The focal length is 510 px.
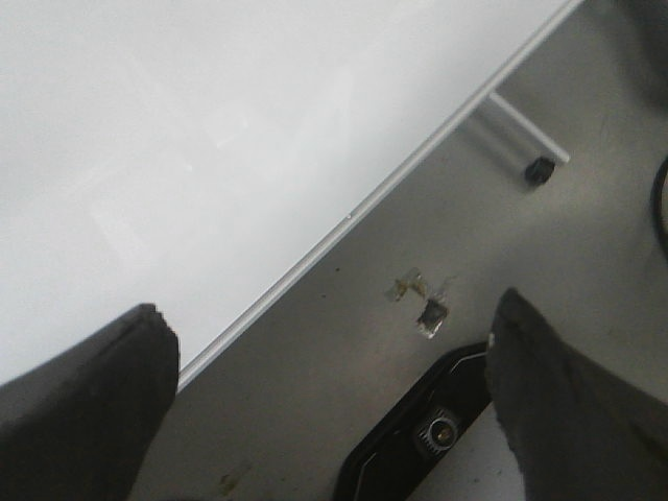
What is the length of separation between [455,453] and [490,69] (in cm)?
61.7

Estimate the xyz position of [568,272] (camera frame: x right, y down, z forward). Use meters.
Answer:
(0.527, 0.103, 1.163)

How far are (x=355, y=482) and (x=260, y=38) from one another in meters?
0.83

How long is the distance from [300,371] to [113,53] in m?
0.87

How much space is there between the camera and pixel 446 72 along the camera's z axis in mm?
475

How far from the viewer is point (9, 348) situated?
1.051ft

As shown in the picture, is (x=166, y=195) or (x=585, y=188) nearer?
(x=166, y=195)

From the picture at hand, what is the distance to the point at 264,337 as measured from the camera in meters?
1.07

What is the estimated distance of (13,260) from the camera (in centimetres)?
29.7

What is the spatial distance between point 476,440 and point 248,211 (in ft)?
2.07

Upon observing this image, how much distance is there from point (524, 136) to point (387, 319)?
1.778 feet

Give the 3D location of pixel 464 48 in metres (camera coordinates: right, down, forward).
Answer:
(0.121, -0.166, 0.479)

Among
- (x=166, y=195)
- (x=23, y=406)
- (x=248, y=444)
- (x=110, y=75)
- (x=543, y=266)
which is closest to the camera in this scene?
(x=23, y=406)

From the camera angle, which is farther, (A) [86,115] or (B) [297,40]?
(B) [297,40]

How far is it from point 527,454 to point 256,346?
101.4cm

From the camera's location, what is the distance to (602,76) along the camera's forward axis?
131.4 centimetres

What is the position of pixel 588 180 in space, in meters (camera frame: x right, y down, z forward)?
(0.606, -0.113, 1.234)

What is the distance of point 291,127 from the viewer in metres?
0.39

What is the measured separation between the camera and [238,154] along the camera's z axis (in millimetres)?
365

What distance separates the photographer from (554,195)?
1.22 metres

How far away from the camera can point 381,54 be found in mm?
414

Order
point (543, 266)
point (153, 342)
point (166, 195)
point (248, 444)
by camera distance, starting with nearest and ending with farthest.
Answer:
point (153, 342)
point (166, 195)
point (248, 444)
point (543, 266)
